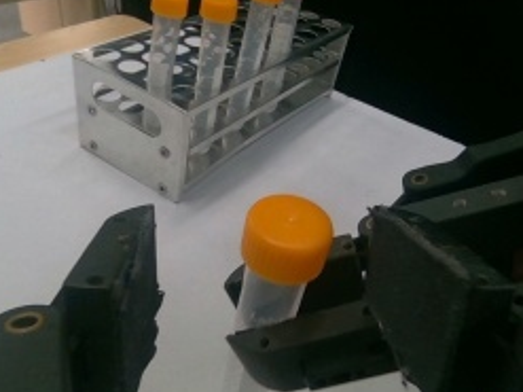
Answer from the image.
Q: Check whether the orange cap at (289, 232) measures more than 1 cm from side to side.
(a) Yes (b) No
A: a
